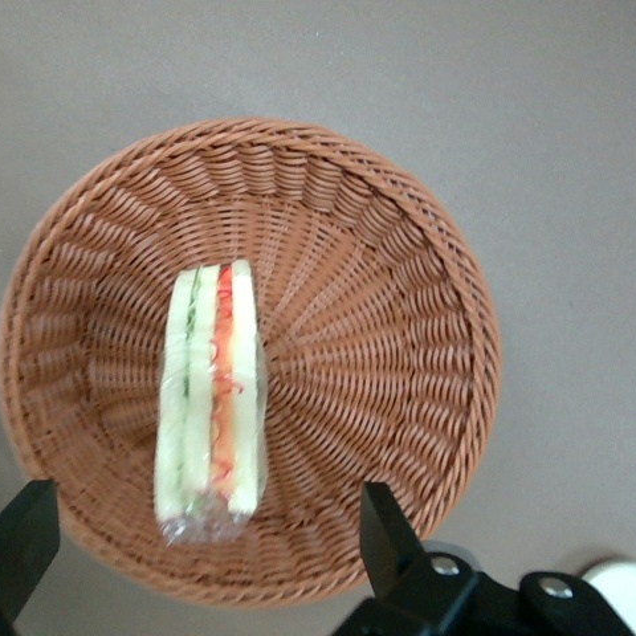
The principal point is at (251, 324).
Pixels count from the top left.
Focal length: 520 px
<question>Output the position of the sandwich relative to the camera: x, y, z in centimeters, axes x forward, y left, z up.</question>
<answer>(25.4, 2.0, -3.7)</answer>
